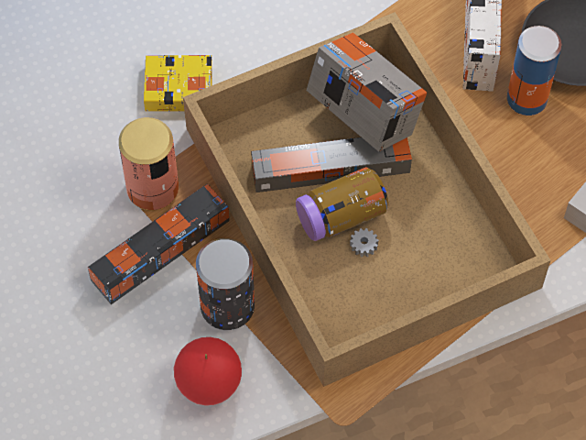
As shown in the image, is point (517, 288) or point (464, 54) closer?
point (517, 288)

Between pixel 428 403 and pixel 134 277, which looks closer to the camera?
pixel 134 277

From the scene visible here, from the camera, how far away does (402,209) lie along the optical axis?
2.059m

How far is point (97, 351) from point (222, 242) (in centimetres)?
21.4

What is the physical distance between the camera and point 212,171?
6.774 ft

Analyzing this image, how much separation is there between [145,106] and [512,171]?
1.576 ft

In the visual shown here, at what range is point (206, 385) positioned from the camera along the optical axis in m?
1.882

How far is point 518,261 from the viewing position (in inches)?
79.30

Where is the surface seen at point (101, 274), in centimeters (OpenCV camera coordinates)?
(-23.1, 6.6, 197.5)

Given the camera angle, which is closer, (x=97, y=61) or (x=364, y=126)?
(x=364, y=126)

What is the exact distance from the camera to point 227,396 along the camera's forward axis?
1.904 meters

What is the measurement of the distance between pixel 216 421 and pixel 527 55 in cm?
58.7

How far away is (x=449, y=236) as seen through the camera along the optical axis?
2041mm

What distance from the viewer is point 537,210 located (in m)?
2.063

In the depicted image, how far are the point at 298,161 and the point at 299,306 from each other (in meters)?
0.221

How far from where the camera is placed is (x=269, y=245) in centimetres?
195.4

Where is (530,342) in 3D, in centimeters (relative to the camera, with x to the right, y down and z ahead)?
(41.6, 21.4, 286.7)
